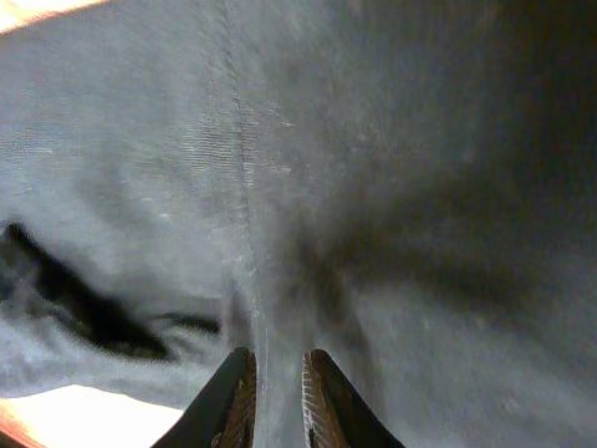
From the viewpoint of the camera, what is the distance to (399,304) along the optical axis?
0.130 meters

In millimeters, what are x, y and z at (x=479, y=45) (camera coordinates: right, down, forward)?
(42, -41, 95)

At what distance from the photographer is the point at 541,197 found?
10.4 cm

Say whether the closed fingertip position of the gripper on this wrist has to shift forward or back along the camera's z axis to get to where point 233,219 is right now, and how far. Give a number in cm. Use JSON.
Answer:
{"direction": "forward", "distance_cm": 4.0}

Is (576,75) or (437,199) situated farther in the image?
(437,199)

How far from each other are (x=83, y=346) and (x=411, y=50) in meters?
0.162

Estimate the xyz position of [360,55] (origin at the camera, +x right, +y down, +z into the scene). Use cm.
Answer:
(1.6, -4.3, 10.3)

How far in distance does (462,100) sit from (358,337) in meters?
0.082

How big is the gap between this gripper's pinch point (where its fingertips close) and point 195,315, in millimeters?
74

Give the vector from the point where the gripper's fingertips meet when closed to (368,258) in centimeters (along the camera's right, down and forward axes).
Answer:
(2.7, -2.4, 3.2)

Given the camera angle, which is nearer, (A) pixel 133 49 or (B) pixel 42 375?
(A) pixel 133 49

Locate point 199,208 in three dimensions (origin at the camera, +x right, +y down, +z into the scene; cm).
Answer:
(-3.4, -0.5, 13.5)

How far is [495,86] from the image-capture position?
9.7 cm

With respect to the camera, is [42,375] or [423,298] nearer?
[423,298]

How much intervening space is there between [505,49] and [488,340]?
0.269ft

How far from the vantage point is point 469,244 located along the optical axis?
115mm

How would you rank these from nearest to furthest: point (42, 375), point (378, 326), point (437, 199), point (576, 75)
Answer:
point (576, 75), point (437, 199), point (378, 326), point (42, 375)

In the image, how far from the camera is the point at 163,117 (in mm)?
124

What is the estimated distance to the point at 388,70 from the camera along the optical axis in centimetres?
10.3

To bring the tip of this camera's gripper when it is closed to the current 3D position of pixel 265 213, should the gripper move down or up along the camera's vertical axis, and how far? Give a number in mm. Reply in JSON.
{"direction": "up", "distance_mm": 38}

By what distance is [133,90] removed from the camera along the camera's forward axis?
122mm

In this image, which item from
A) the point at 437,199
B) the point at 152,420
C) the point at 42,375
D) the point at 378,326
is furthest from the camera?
the point at 152,420

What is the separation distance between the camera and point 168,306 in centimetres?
16.1

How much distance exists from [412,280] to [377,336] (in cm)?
2.5

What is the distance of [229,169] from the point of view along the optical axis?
0.418 feet

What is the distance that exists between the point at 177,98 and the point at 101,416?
9.25 inches

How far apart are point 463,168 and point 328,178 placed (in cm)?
3.7
